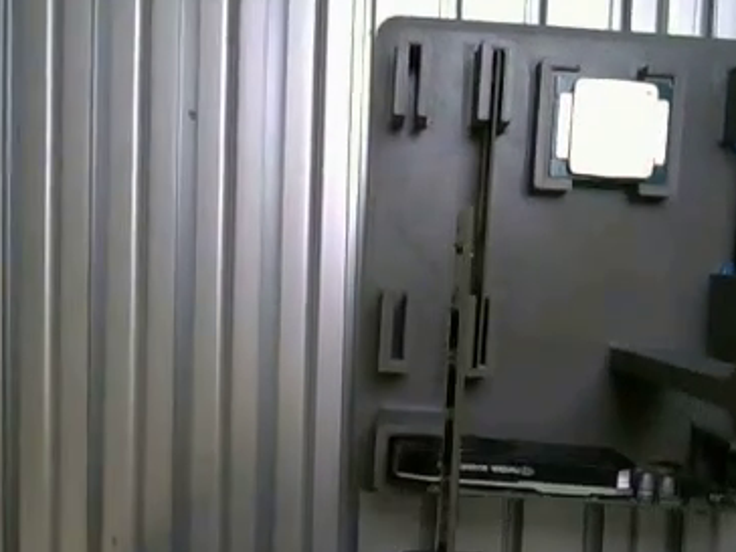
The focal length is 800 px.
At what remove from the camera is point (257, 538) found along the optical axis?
367 mm

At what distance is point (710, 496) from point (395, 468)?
0.392 ft

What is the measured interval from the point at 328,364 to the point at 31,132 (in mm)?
173

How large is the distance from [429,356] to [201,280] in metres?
0.111

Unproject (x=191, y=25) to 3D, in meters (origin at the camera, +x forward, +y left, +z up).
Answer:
(0.377, 0.081, 0.115)

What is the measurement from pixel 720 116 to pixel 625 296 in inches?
3.64

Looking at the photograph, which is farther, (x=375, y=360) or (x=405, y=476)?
(x=375, y=360)

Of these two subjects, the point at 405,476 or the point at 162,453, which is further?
the point at 162,453

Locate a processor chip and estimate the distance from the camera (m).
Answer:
[617, 126], 0.353 m

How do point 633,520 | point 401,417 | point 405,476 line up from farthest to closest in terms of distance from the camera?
point 633,520
point 401,417
point 405,476

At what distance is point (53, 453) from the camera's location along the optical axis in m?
0.366

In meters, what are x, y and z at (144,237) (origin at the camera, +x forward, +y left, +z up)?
(0.374, 0.104, 0.017)

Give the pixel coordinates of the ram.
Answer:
[453, 356]

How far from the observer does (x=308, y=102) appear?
0.374 metres

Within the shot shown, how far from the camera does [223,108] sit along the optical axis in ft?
1.225

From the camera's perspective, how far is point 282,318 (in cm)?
37.0

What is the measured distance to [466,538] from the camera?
37.1 cm

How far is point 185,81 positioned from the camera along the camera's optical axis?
378 mm

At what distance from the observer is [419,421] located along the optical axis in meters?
0.341
